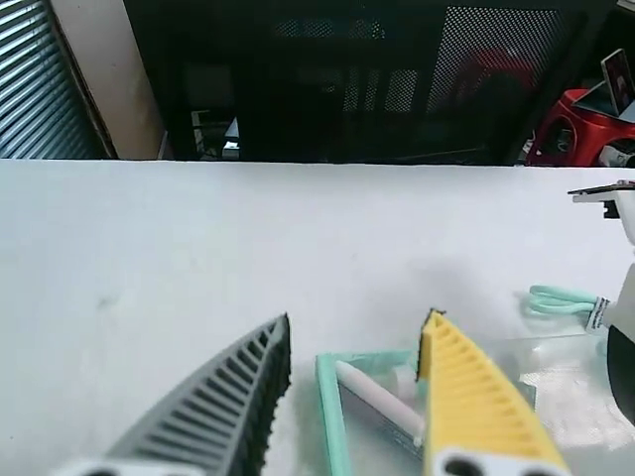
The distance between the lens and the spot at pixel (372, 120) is 66.5 centimetres.
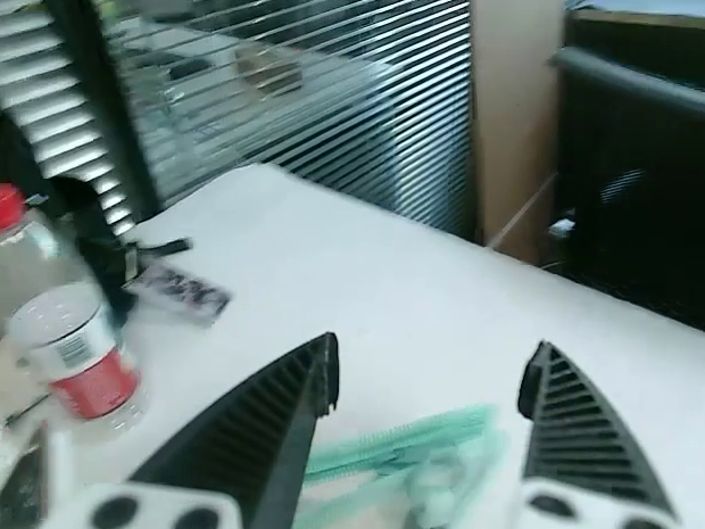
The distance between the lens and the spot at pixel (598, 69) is 49.0 centimetres.
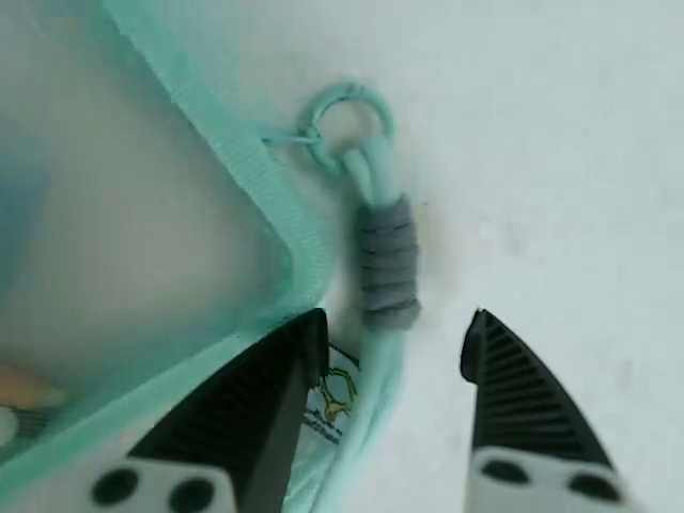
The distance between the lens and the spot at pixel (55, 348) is 15.5 centimetres.
